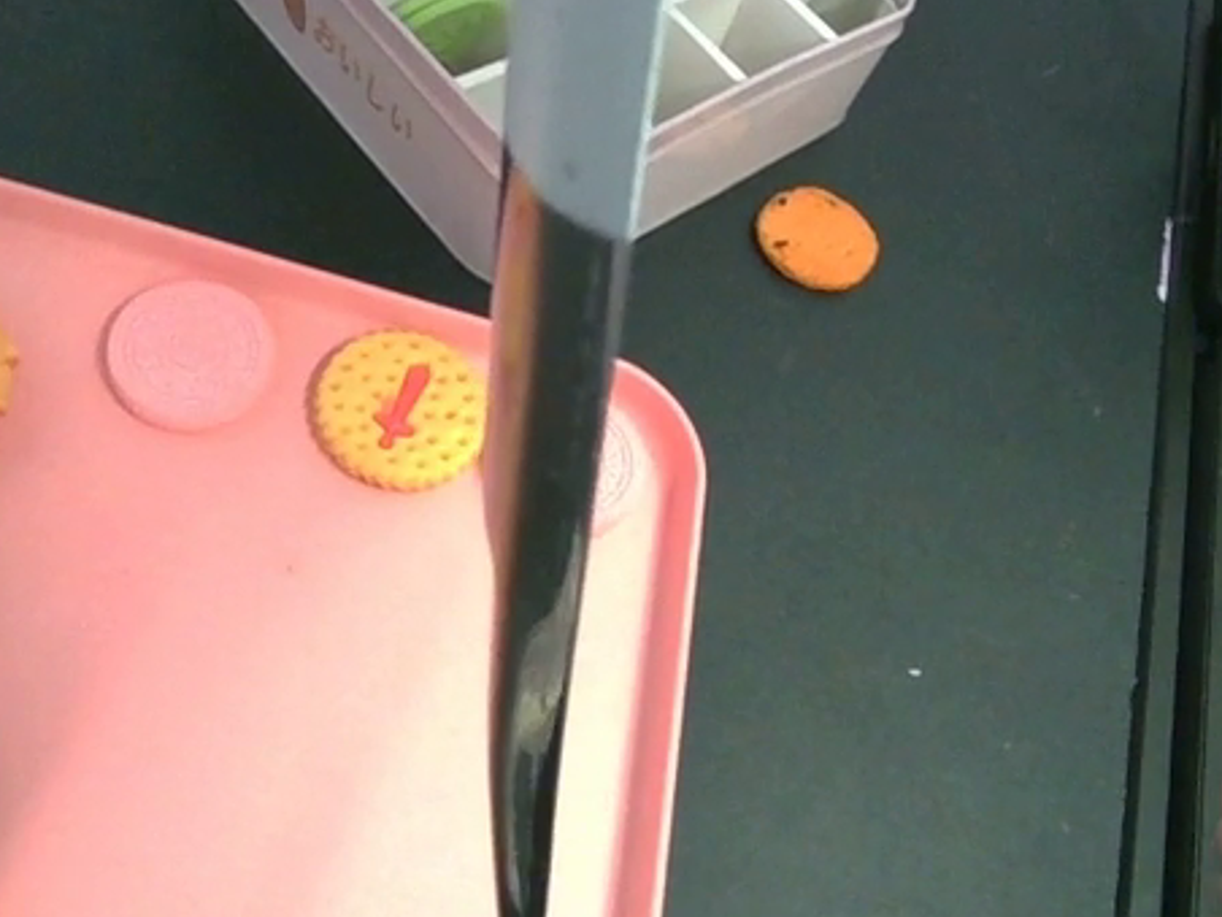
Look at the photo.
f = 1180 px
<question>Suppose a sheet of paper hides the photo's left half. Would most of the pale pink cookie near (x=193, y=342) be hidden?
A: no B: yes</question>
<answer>B</answer>
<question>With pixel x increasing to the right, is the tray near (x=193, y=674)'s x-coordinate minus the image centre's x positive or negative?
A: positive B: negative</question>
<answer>B</answer>
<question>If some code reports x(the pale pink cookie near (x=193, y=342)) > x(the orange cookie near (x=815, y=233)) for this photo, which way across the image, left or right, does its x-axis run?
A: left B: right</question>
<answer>A</answer>
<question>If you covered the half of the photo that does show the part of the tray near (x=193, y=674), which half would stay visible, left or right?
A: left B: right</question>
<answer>B</answer>
